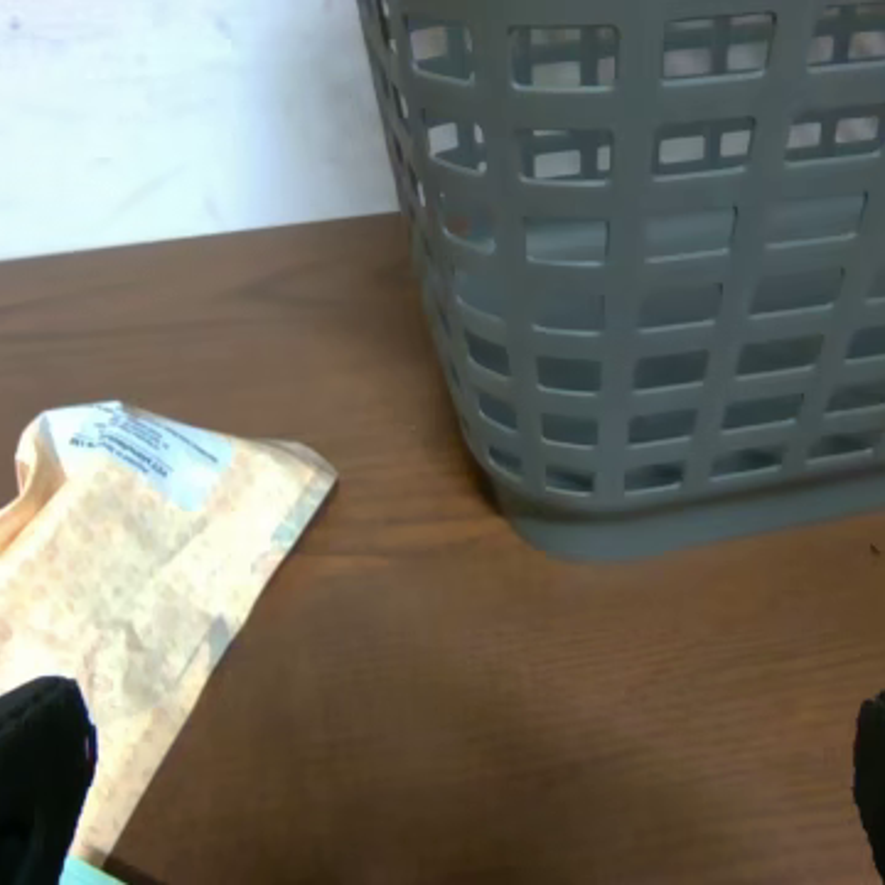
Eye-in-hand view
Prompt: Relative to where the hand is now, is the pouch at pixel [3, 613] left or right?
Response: Left

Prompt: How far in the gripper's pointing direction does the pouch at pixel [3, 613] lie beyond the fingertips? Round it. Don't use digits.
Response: Fourteen centimetres

